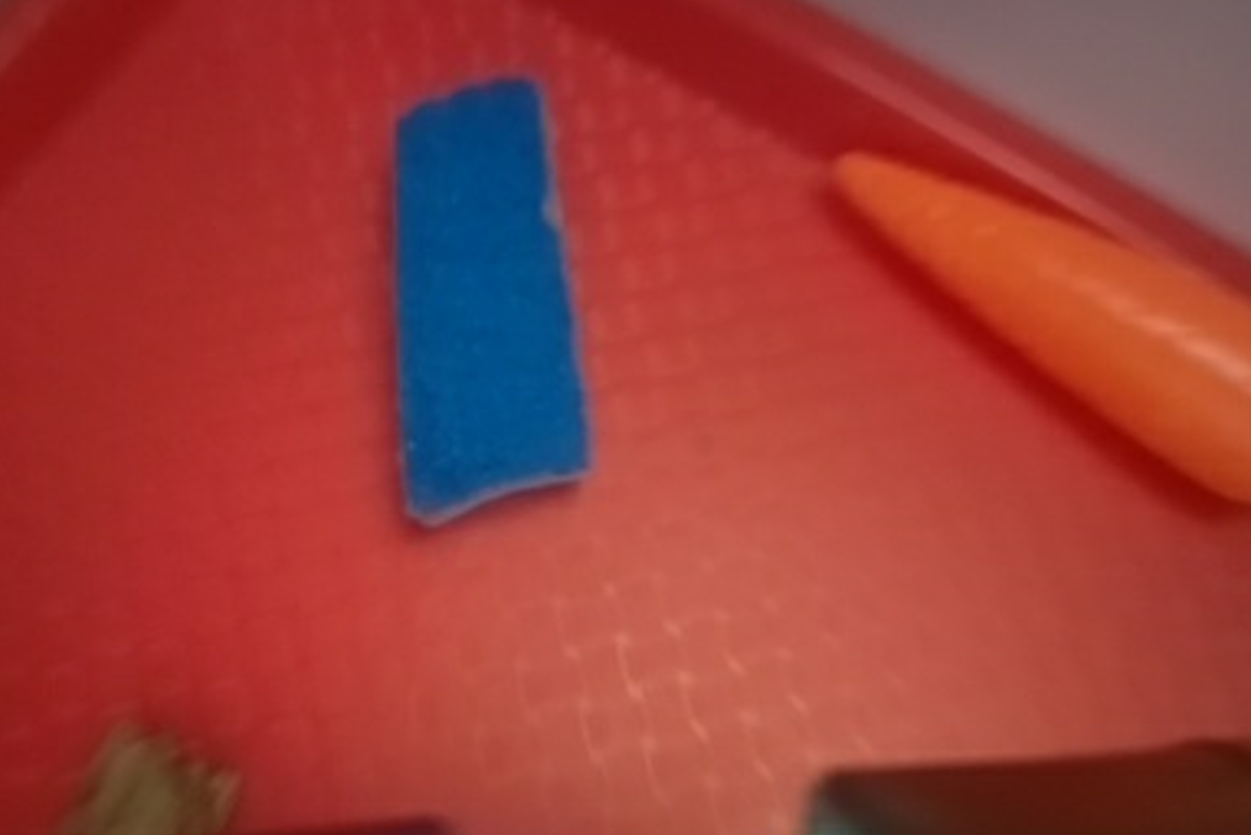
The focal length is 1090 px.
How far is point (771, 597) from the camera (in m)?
0.178
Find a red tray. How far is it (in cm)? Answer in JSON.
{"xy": [34, 446], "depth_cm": 17.3}
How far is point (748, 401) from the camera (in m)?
0.186
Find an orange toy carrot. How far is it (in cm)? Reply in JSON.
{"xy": [1226, 391], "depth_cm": 17.4}
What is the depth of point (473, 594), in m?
0.174
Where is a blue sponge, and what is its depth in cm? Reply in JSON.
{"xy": [486, 319], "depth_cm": 17.7}
